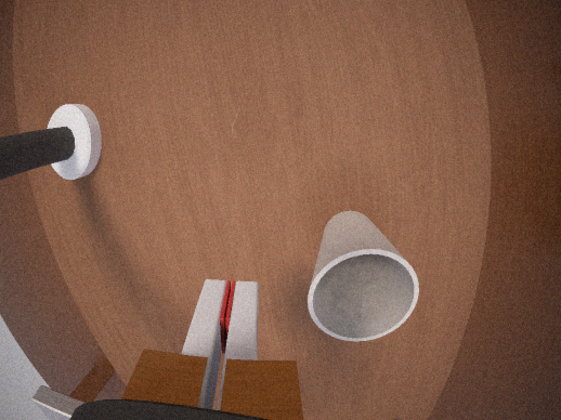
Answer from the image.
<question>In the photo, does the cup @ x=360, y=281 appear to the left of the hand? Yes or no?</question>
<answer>No</answer>
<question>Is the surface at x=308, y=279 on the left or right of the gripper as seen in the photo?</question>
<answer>right</answer>
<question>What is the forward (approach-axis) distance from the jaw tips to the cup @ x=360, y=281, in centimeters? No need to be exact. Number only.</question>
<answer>8</answer>
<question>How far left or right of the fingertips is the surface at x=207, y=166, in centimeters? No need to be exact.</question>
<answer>4 to the left</answer>
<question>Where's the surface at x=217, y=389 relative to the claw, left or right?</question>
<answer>left</answer>
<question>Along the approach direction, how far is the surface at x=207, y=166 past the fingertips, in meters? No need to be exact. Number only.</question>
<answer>0.15</answer>
